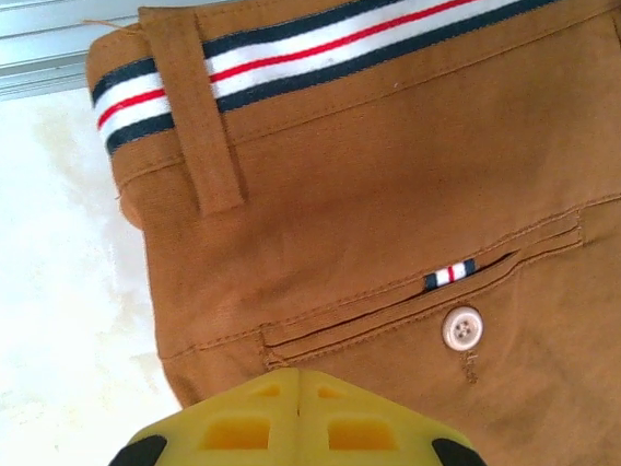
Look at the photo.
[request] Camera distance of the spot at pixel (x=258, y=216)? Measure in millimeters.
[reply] Approximately 146 millimeters
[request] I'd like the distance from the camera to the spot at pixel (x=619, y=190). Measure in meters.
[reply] Approximately 0.187 meters
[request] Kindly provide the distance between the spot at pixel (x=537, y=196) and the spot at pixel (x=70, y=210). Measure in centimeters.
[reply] Approximately 17.9 centimeters
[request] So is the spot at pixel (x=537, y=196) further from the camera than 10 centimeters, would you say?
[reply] Yep
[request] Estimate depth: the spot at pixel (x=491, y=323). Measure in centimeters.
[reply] Approximately 17.7 centimeters
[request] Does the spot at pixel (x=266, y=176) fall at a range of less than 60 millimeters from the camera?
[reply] Nope
